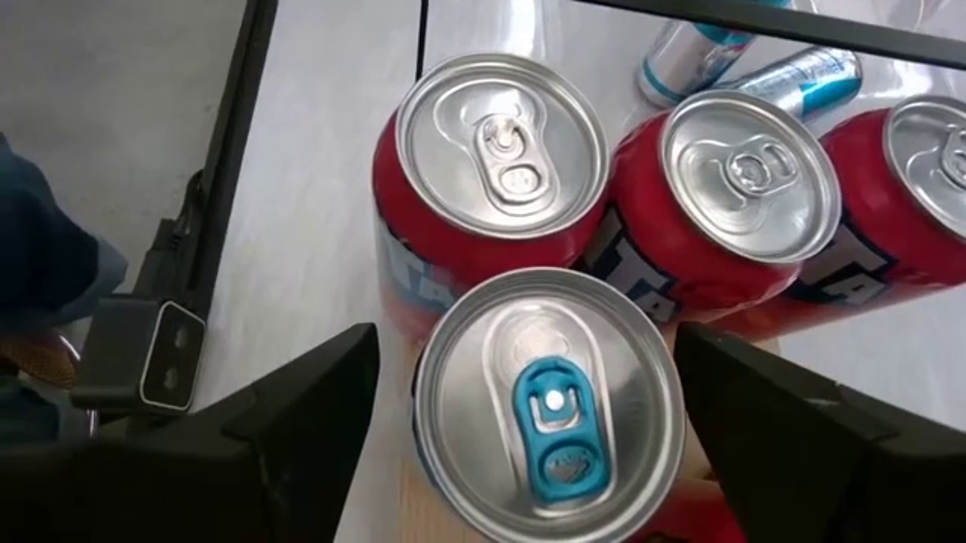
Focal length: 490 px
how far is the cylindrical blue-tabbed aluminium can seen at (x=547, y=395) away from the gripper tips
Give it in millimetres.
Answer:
The cylindrical blue-tabbed aluminium can seen at (x=547, y=395) is 17 mm away.
